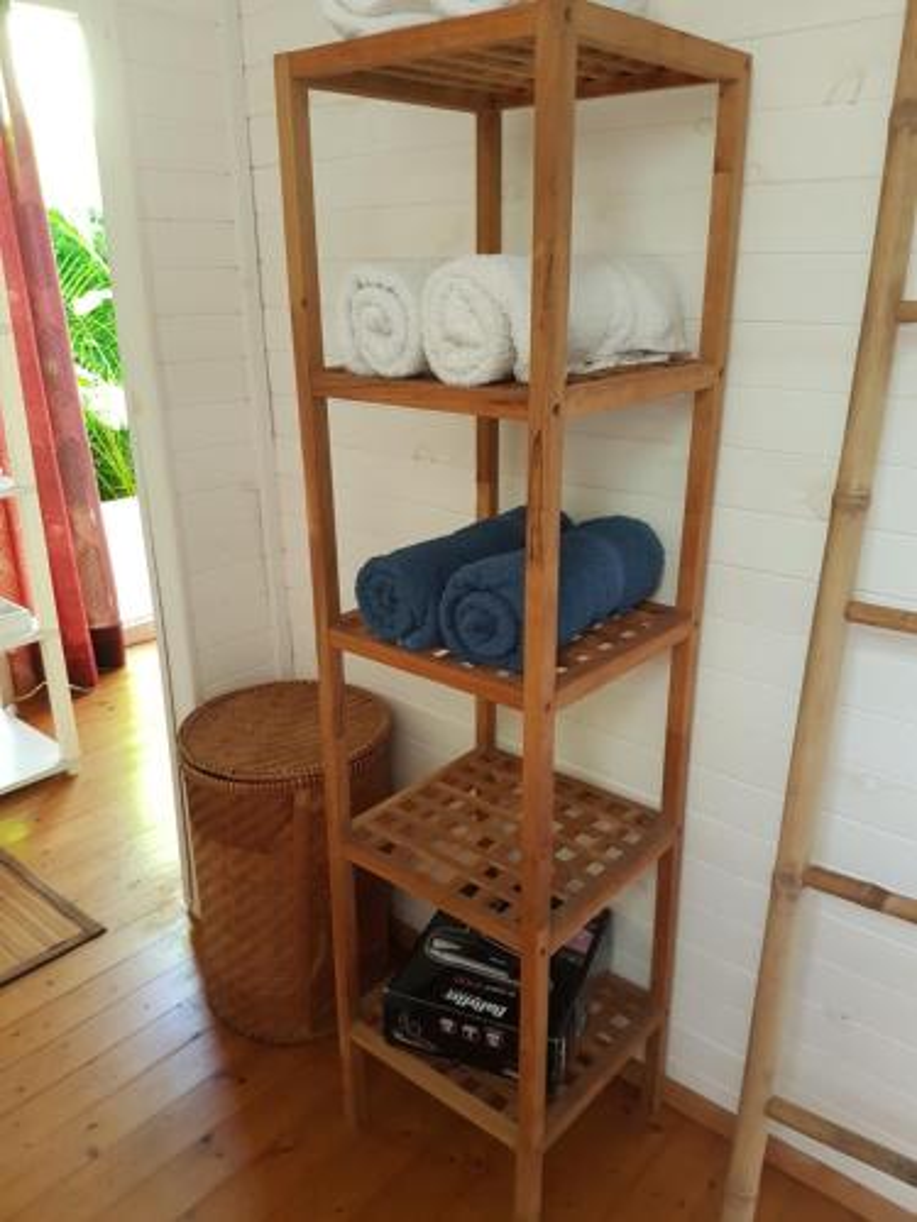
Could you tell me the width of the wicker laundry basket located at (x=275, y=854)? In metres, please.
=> 0.306
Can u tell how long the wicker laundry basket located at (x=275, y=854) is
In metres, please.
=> 0.569
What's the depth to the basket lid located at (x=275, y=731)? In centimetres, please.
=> 241.2
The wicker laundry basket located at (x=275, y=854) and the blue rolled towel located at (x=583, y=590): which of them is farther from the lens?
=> wicker laundry basket
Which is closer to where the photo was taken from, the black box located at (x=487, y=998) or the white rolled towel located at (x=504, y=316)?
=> white rolled towel
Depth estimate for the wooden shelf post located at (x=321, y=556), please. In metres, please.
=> 1.937
